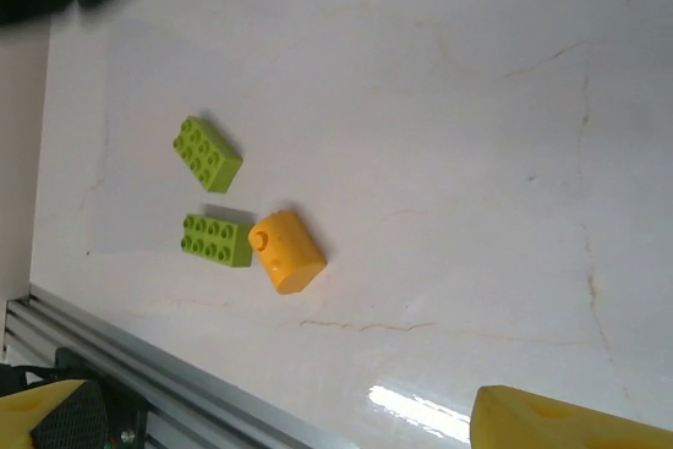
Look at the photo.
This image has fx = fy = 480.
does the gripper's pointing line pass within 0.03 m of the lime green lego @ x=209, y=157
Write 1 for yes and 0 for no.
0
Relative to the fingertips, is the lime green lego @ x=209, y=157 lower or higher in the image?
higher
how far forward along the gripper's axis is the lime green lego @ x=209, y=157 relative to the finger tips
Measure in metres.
0.284
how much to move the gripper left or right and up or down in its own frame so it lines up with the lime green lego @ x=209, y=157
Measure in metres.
0.057 to the left, 0.040 down
